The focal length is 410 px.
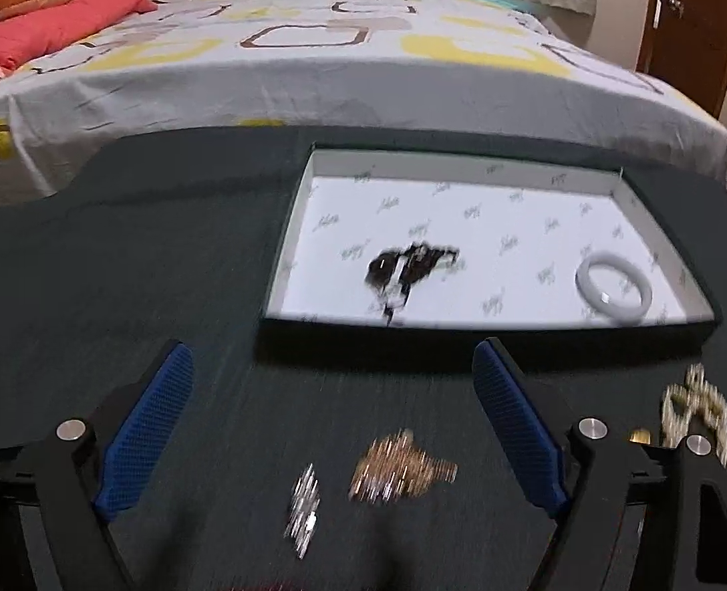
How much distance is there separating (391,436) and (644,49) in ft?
7.830

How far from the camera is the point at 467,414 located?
218 millimetres

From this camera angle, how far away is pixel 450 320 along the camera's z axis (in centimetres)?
26.4

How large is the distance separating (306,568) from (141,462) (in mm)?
122

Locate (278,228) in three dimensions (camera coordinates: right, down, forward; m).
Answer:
(-0.068, -0.053, 0.326)

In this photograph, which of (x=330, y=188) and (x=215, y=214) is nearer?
(x=215, y=214)

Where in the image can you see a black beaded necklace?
(403, 271)

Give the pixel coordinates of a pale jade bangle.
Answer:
(613,286)

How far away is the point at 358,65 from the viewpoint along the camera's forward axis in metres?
0.477

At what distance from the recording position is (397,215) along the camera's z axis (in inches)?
13.39

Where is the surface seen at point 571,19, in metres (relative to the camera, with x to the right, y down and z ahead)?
(1.053, -1.277, 1.478)

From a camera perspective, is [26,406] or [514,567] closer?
[514,567]

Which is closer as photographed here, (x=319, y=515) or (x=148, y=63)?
(x=319, y=515)

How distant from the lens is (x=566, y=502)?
0.206 feet

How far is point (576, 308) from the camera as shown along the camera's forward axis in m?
0.272

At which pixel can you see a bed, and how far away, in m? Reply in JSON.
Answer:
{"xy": [333, 72], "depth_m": 0.482}

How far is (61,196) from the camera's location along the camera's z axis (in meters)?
0.361

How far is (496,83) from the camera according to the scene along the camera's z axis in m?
0.475

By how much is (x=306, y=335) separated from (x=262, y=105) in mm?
406

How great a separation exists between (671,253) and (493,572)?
11.58 inches
